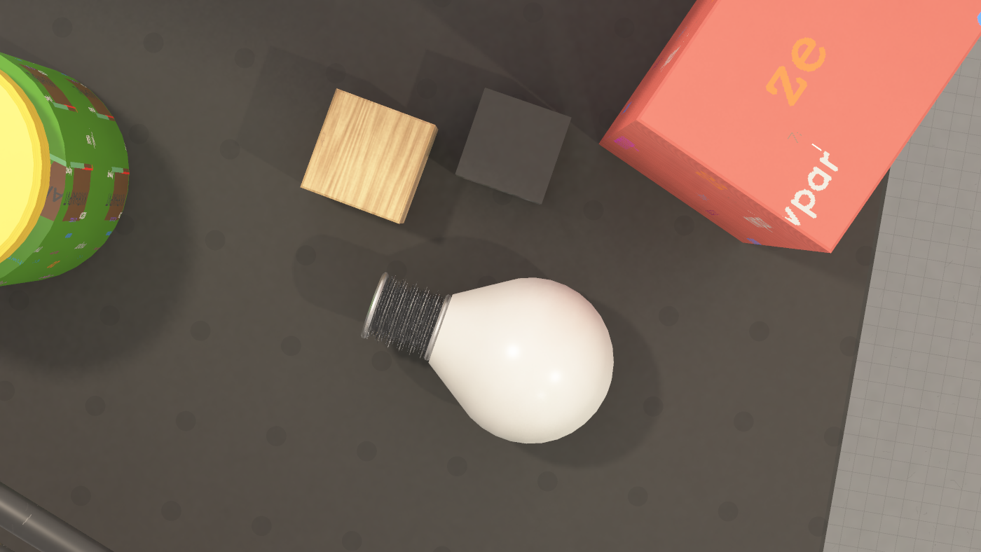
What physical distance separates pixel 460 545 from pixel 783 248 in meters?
0.165

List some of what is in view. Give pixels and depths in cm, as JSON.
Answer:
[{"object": "block", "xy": [369, 156], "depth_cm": 63.4}, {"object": "cube", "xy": [513, 146], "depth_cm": 63.8}]

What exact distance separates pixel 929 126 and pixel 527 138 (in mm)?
741

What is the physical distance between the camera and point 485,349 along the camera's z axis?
0.620m

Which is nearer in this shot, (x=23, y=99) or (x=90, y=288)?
(x=23, y=99)

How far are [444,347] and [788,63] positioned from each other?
18.7 cm

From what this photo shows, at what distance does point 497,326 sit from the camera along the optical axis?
620mm

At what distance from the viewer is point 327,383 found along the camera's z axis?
67.4cm

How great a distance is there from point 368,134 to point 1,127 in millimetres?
137

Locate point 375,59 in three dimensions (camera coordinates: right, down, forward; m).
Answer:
(-0.043, -0.081, 0.670)

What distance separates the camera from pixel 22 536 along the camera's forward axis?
0.525 m

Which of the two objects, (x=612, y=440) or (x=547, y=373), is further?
(x=612, y=440)

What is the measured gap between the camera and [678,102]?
49.5cm

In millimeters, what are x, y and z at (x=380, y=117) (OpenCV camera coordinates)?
(-39, -56, 634)

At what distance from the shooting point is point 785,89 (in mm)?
494

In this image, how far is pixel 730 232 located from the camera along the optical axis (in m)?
0.662

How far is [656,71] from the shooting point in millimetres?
587

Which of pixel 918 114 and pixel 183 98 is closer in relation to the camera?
pixel 918 114
